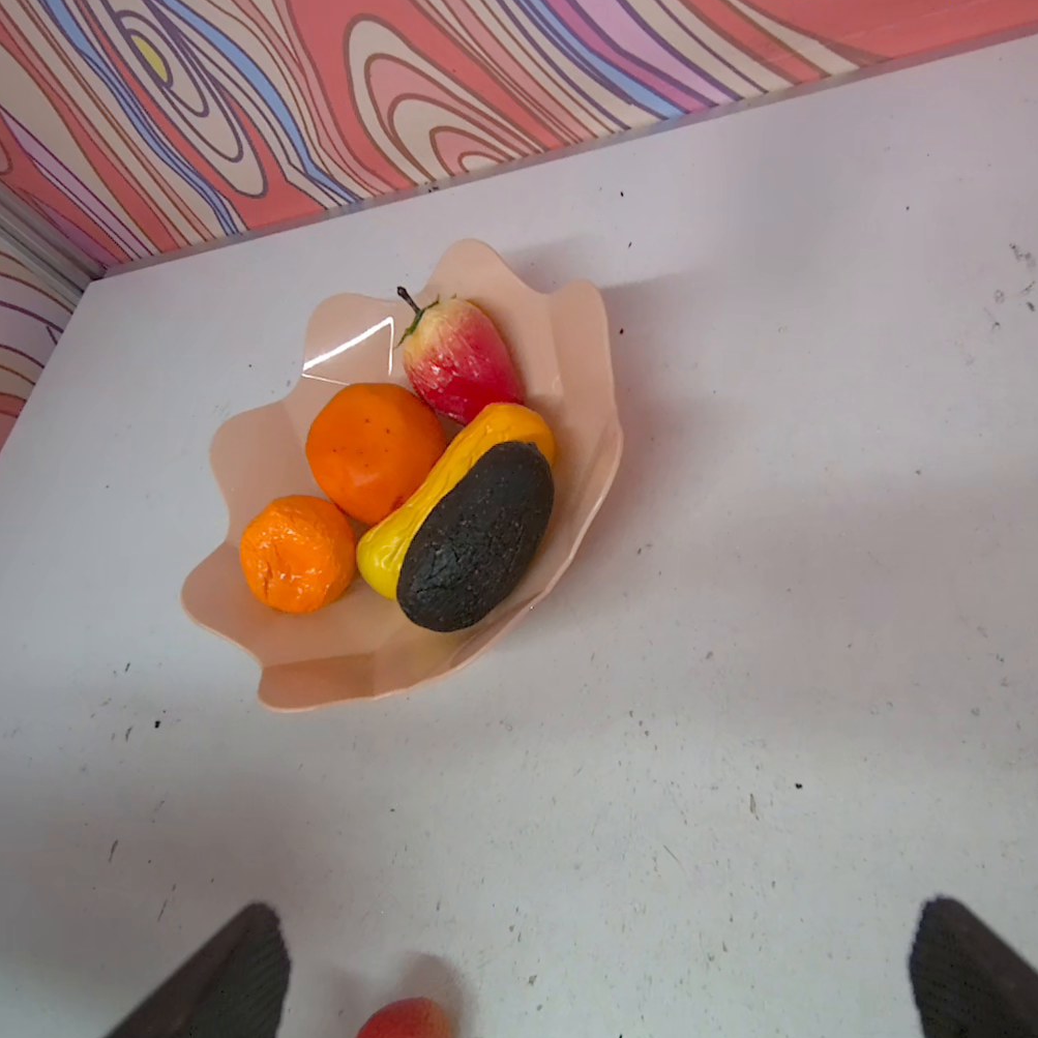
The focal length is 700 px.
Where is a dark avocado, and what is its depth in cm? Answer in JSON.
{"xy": [466, 560], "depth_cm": 31.3}
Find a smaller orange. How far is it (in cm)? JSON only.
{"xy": [300, 542], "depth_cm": 35.3}
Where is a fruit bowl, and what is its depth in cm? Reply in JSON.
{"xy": [334, 655], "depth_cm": 35.3}
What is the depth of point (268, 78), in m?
0.55
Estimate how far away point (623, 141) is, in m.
0.50
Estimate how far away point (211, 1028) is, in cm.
7.6
